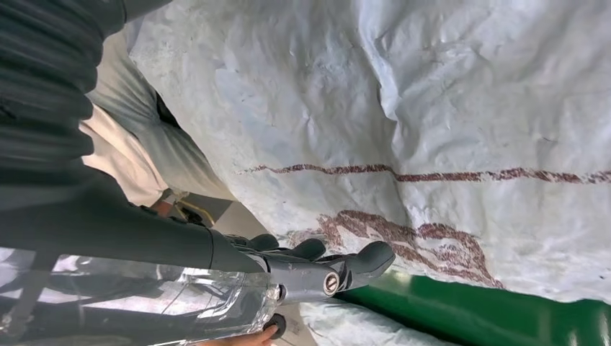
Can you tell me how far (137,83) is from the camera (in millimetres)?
823
